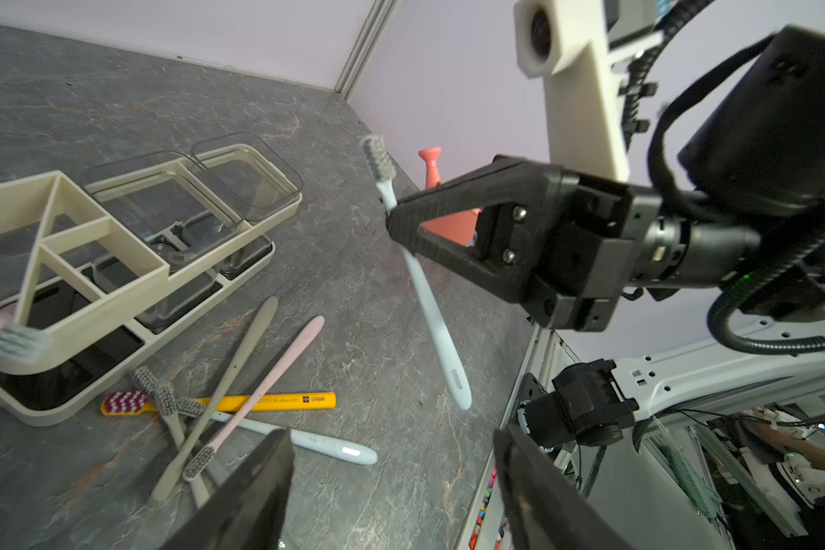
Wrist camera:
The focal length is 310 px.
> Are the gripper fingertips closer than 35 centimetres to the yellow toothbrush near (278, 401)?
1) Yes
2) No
1) Yes
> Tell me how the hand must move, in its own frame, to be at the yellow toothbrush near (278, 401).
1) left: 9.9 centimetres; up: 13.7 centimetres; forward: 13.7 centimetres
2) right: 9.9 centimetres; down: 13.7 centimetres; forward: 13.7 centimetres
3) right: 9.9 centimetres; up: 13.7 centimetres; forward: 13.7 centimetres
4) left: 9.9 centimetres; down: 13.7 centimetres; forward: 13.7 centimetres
4) left: 9.9 centimetres; down: 13.7 centimetres; forward: 13.7 centimetres
